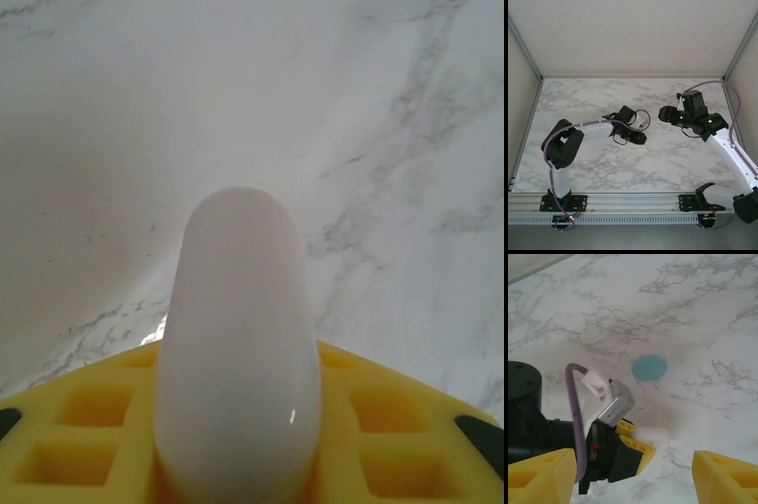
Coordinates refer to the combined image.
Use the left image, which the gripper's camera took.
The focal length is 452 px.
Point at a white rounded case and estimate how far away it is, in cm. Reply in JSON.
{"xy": [235, 342], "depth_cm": 6.0}
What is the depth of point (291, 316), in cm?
6.7
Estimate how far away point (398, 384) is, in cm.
6.8
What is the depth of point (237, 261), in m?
0.072
